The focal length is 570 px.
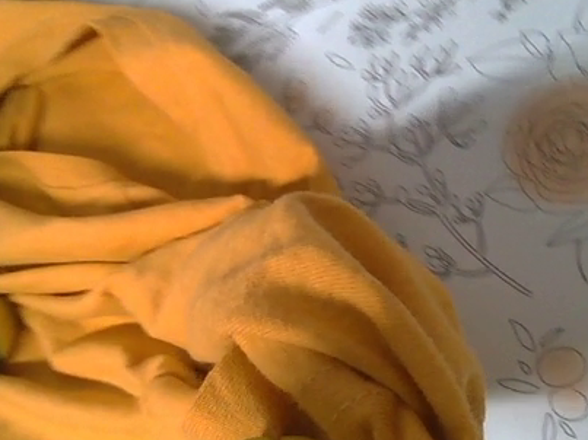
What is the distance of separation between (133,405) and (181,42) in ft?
0.480

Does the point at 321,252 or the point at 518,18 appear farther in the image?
the point at 518,18

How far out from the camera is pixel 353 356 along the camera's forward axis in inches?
3.44

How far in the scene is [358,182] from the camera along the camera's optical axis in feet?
0.686

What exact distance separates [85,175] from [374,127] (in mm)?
132

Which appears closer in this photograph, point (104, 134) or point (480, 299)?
point (480, 299)

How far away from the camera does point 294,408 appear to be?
0.298ft

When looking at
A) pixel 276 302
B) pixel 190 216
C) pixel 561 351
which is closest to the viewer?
pixel 276 302

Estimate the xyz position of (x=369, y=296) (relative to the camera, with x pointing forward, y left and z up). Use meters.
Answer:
(0.091, -0.012, -0.012)

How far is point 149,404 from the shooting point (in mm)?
206

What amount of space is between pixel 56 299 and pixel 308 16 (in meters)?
0.163

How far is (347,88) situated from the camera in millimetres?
220

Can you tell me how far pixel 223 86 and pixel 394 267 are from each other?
134 millimetres

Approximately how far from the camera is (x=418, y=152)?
198mm

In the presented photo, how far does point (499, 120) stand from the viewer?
0.184m

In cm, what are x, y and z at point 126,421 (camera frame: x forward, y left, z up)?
(21.7, 6.6, -7.9)

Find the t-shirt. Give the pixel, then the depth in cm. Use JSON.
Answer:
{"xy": [121, 265], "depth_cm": 22.4}

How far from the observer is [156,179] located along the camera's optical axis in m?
0.252
